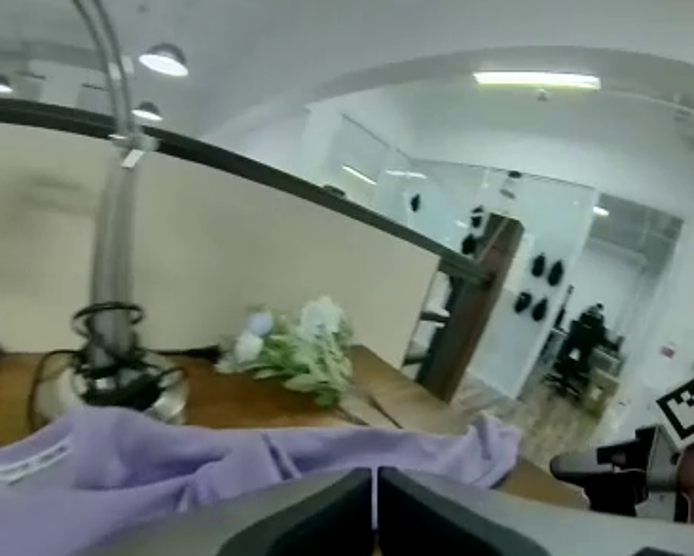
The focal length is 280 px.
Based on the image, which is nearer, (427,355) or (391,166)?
(427,355)

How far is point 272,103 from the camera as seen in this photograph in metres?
3.008

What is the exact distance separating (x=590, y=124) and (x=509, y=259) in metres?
2.605

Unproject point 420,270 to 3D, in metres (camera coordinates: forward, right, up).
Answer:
(0.689, 0.177, 0.021)

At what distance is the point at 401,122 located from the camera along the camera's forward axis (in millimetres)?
3672

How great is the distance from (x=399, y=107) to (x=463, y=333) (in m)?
3.435

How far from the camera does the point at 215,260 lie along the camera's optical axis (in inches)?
14.80

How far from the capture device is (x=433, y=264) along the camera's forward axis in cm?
71.7

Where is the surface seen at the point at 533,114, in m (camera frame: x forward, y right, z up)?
(2.665, 1.986, 1.884)

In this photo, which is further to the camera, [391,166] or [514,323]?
[391,166]

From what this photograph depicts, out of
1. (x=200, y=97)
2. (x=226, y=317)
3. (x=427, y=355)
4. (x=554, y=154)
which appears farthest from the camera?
(x=200, y=97)

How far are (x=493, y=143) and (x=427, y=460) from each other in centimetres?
371.4

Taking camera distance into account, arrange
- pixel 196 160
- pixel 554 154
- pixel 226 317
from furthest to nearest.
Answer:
pixel 554 154 → pixel 226 317 → pixel 196 160

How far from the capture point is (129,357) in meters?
0.215

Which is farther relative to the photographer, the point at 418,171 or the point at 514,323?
the point at 418,171

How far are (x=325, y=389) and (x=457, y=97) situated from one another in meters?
3.895

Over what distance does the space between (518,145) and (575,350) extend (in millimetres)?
2872

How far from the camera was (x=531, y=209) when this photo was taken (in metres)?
2.763

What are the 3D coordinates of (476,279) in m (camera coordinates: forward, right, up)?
(1.099, 0.525, 0.004)

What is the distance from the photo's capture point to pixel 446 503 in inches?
2.50

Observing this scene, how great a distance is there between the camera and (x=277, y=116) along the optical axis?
11.014ft

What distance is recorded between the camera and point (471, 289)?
1149 mm

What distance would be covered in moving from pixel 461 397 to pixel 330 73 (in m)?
3.000
